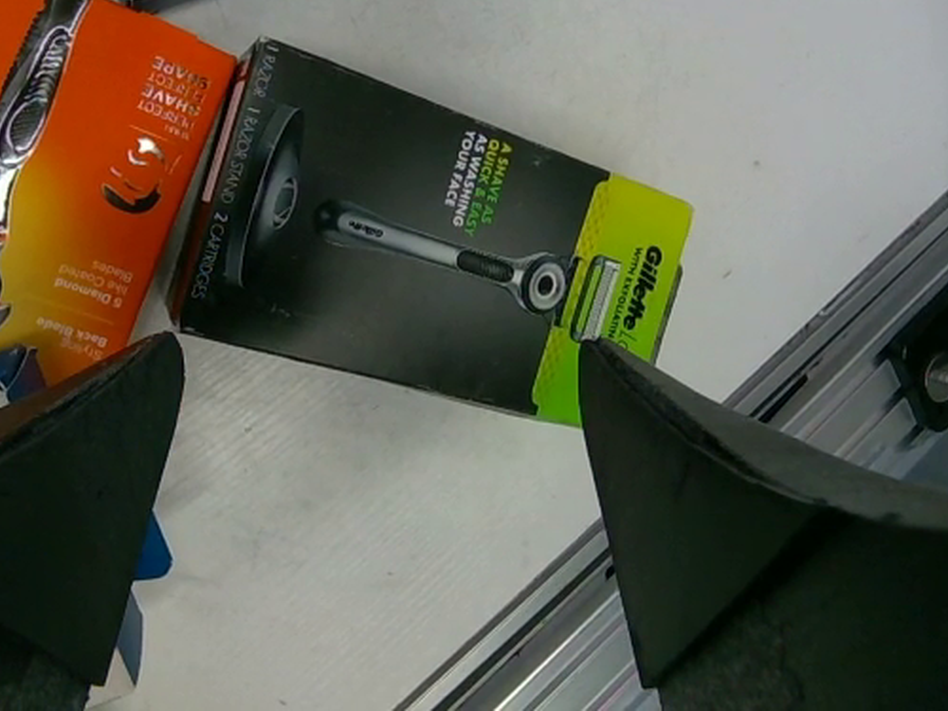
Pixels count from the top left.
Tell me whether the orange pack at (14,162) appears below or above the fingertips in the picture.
Above
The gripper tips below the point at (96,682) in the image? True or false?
False
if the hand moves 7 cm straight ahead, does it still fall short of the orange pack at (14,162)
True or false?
True
